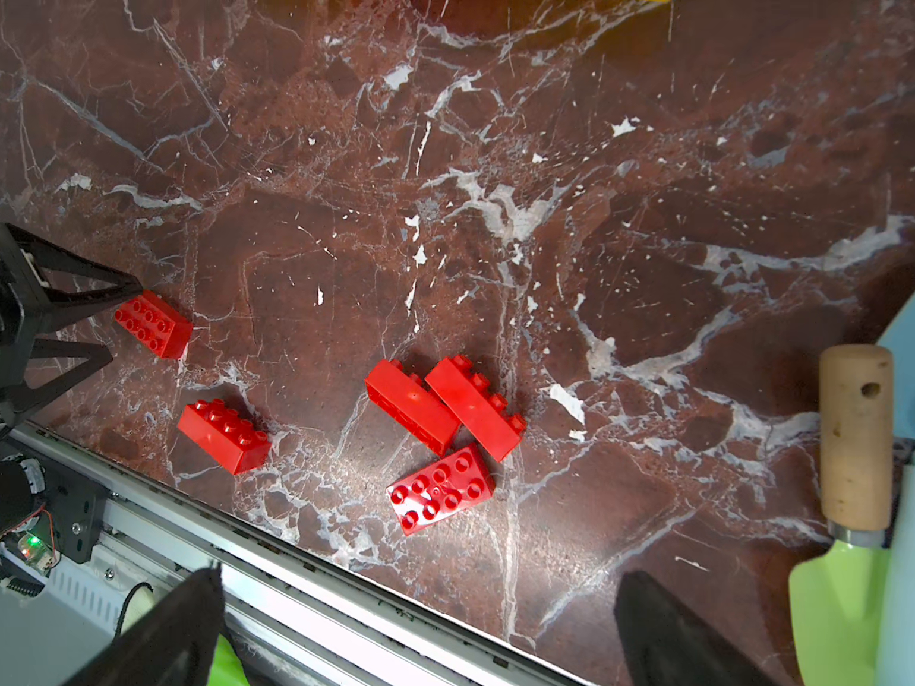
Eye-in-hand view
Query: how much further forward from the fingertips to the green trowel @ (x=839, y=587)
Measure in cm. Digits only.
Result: 6.6
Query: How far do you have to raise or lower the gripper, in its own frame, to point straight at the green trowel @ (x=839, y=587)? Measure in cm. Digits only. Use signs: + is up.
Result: -9.6
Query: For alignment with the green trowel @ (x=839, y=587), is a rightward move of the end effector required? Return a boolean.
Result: True
